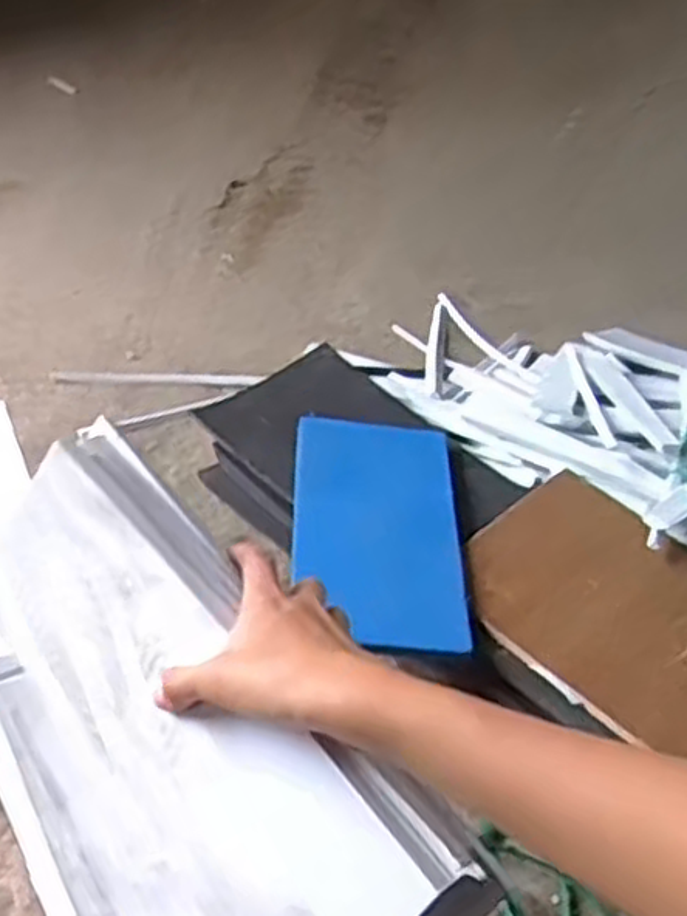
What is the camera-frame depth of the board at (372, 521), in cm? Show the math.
Opposite edges: (382, 424), (382, 651)
Physical size across the line of sight ~ 21.2 cm
Size in pixels = 651 - 424 = 227 px
Focal length ~ 1000 px
Depth = focal length * physical size / size in pixels = 1000 * 21.2 / 227 = 93.4 cm
